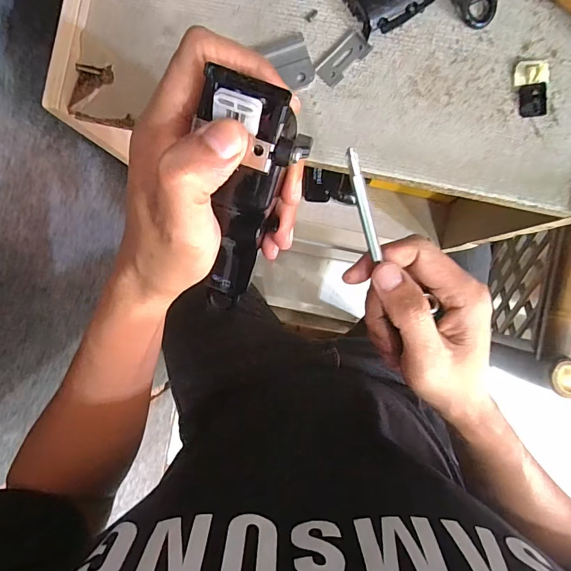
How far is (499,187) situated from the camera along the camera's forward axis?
28.2 cm

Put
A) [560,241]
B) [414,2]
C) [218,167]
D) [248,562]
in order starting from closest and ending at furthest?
1. [218,167]
2. [248,562]
3. [414,2]
4. [560,241]

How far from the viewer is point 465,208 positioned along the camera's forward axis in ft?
1.648

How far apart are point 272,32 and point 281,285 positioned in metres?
0.876

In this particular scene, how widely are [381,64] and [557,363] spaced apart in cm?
66.0

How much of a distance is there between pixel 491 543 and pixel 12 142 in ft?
1.656

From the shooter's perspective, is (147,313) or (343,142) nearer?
(147,313)

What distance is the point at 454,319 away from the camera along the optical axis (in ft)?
0.785

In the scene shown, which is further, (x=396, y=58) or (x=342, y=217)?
(x=342, y=217)

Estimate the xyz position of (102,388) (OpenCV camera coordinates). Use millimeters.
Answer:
(-123, 69, 270)

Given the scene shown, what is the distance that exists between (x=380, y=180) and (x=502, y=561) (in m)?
0.429

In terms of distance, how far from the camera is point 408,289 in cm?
22.8

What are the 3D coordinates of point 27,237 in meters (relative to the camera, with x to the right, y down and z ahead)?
(-0.279, -0.052, 0.434)

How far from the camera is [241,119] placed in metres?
0.163

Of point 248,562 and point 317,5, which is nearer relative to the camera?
point 248,562

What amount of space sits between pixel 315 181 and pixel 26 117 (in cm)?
32.3

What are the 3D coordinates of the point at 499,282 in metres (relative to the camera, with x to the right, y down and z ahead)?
(0.509, -0.007, 0.952)

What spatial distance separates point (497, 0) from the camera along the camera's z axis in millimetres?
275

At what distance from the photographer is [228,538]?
219 millimetres

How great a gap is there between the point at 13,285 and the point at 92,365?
241mm

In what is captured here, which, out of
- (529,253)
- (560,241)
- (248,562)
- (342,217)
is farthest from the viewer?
(529,253)

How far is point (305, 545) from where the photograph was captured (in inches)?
8.61

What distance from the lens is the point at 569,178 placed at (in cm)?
27.9
